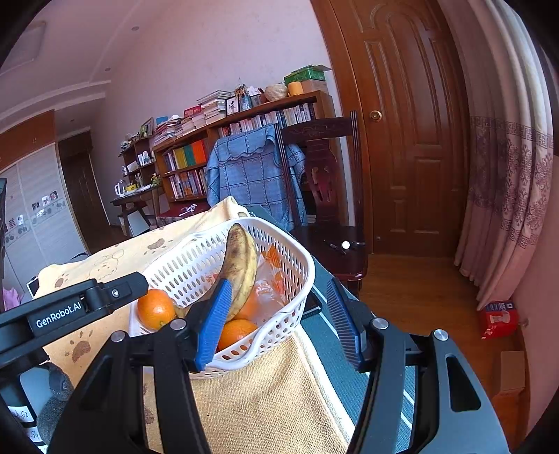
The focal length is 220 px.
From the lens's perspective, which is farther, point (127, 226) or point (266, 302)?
point (127, 226)

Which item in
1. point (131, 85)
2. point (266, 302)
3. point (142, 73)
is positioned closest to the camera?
point (266, 302)

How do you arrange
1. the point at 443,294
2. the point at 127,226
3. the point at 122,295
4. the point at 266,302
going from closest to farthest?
the point at 122,295 → the point at 266,302 → the point at 443,294 → the point at 127,226

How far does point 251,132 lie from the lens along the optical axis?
3.506 ft

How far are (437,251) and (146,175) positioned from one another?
298.5 centimetres

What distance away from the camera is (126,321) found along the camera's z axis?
0.743 feet

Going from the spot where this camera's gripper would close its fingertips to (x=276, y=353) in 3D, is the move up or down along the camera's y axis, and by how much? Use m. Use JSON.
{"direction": "down", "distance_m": 0.079}

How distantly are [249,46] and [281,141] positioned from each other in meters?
0.937

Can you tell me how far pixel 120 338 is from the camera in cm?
6.1

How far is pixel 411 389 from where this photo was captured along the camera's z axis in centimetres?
11.1

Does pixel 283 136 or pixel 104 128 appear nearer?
pixel 283 136

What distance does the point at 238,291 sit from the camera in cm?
16.5

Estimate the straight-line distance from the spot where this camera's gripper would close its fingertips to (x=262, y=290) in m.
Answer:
0.065

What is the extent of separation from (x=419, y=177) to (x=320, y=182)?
66.3 cm

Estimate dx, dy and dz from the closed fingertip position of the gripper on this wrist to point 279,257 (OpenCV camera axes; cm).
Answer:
(0.1, -0.8, 8.6)

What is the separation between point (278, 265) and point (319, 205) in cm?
90.0

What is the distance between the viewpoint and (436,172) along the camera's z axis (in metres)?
1.004

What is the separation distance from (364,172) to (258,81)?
0.961m

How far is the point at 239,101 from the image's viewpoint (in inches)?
47.94

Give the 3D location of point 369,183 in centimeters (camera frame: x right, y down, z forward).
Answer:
(58.3, -29.1, 125.9)

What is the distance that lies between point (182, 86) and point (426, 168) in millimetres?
2102

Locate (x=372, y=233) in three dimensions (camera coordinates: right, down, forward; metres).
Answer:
(0.664, 0.033, 1.392)

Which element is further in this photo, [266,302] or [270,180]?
[270,180]

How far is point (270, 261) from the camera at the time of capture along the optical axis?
21.7cm

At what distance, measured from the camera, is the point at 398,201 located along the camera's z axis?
1210 mm

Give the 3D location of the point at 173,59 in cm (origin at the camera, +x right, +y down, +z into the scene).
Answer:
(-103.9, -169.6, 145.1)

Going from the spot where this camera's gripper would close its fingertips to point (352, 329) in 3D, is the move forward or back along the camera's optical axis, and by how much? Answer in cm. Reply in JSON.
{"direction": "back", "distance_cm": 5.5}
